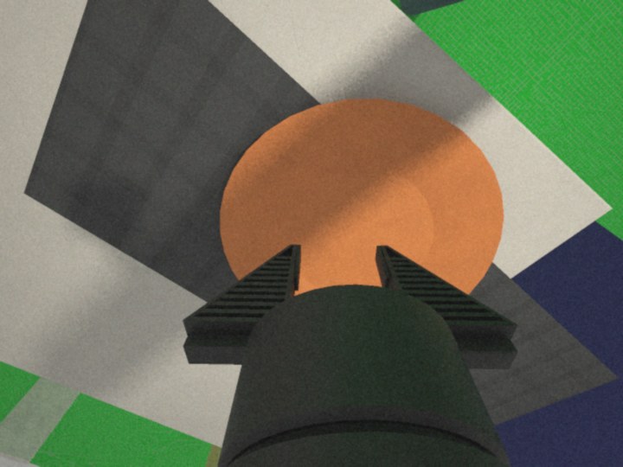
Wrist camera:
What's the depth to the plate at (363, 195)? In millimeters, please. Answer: 278 mm
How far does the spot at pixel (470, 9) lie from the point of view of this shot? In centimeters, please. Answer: 94.8 cm
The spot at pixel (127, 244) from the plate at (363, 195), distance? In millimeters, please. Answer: 253 mm
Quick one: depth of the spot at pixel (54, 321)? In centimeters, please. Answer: 41.6 cm
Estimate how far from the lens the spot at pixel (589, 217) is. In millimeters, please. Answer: 278 mm
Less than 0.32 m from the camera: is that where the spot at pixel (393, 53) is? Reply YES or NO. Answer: YES
